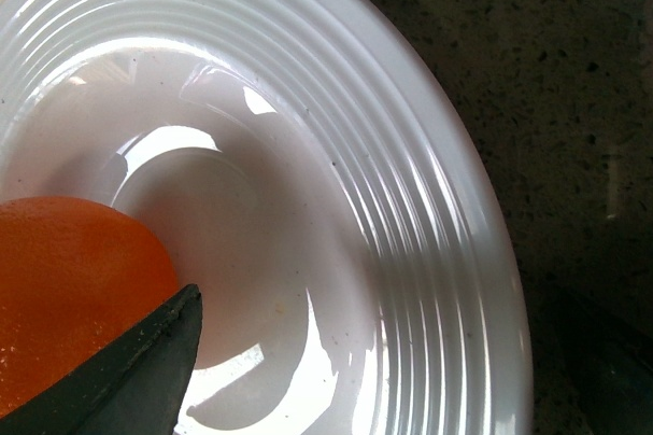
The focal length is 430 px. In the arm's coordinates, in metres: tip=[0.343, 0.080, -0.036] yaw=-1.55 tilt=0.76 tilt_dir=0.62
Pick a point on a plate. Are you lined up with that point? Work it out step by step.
Plate: at (209, 87)
Where the gripper would land if it went straight down: (379, 299)
Gap right in the image: about -0.049 m
Gap up in the image: about 0.056 m
Image right, in the arm's axes = (cos(yaw), sin(yaw)) = (cos(-1.55), sin(-1.55)) = (0.021, -1.000)
Image up, in the arm's axes = (-sin(yaw), cos(yaw)) = (1.000, 0.021)
Move = gap right * image right + gap up * image up = -0.049 * (0.021, -1.000) + 0.056 * (1.000, 0.021) = (0.055, 0.050) m
Goal = tip + move = (0.343, 0.080) + (0.055, 0.050) = (0.398, 0.130) m
Length of the move = sqrt(0.055^2 + 0.050^2) = 0.074 m
Lined up (within 0.02 m)? 0.074 >= 0.02, so no
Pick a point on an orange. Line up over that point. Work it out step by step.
Orange: at (84, 270)
Where the gripper would land if it went straight down: (379, 299)
Gap right in the image: about -0.069 m
Gap up in the image: about 0.004 m
Image right, in the arm's axes = (cos(yaw), sin(yaw)) = (cos(-1.55), sin(-1.55)) = (0.021, -1.000)
Image up, in the arm's axes = (-sin(yaw), cos(yaw)) = (1.000, 0.021)
Move = gap right * image right + gap up * image up = -0.069 * (0.021, -1.000) + 0.004 * (1.000, 0.021) = (0.003, 0.069) m
Goal = tip + move = (0.343, 0.080) + (0.003, 0.069) = (0.346, 0.149) m
Length of the move = sqrt(0.003^2 + 0.069^2) = 0.069 m
Already lined up (within 0.02 m)? 0.069 >= 0.02, so no
